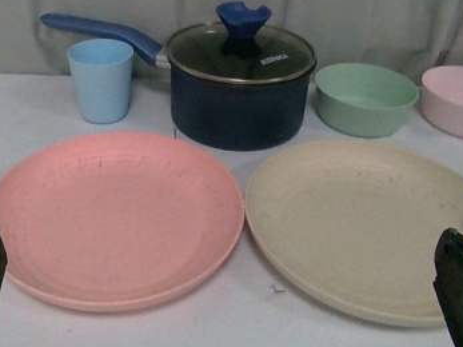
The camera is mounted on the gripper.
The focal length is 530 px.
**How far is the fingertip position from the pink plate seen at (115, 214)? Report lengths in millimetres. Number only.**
398

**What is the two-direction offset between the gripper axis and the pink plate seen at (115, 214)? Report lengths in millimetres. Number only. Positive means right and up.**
-49, -250

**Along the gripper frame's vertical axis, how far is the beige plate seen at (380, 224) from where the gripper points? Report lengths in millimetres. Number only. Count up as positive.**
-249

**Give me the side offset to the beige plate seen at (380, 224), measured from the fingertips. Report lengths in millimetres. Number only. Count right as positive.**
191

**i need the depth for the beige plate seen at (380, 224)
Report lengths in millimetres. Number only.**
476

